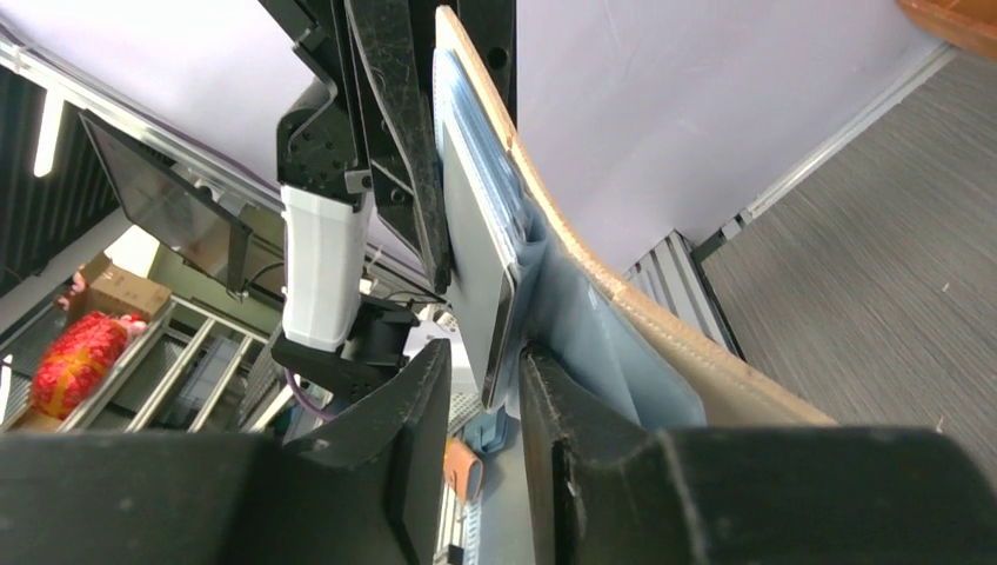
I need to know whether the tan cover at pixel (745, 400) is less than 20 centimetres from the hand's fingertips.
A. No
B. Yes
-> B
